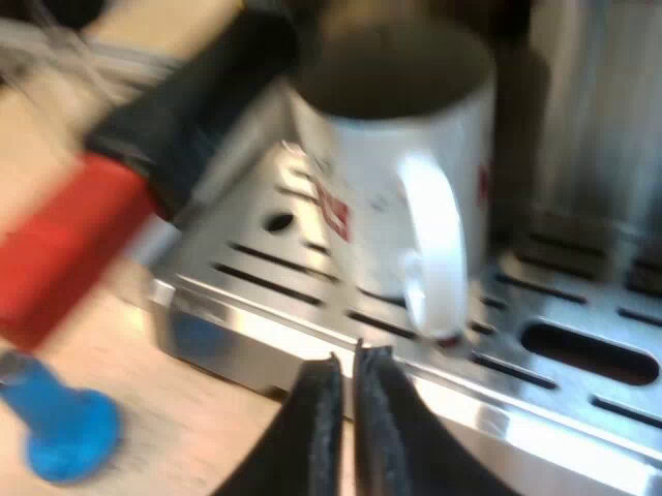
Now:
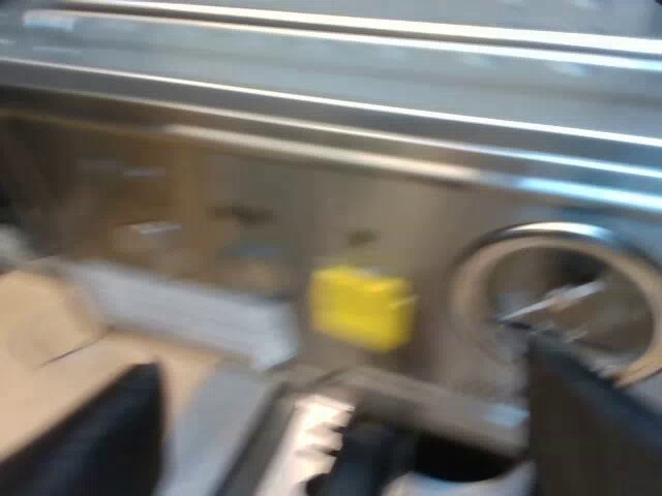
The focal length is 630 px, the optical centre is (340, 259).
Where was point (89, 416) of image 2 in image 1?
on the gripper
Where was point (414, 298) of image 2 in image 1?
out of view
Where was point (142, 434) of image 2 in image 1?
on the gripper
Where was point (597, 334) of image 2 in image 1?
out of view
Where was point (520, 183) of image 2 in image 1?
out of view
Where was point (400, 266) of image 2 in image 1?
out of view
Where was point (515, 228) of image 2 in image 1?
out of view
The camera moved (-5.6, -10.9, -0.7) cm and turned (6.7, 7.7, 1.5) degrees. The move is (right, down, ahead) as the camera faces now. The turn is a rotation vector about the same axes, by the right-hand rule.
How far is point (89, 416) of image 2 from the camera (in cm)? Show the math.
In image 1: it moves with the camera, so can't triangulate
Estimated depth ≈ 8.6 cm
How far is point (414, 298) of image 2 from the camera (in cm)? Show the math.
In image 1: out of view, so can't triangulate
Estimated depth ≈ 15.2 cm
